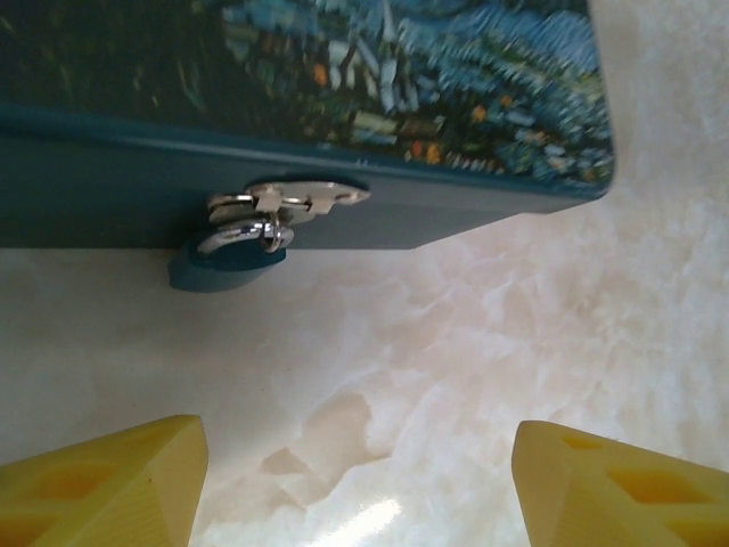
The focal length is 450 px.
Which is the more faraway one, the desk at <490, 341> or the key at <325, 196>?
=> The desk
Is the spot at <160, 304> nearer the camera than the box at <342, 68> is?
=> No
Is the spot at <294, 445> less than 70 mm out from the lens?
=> No
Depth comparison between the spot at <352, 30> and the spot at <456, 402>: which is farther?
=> The spot at <456, 402>
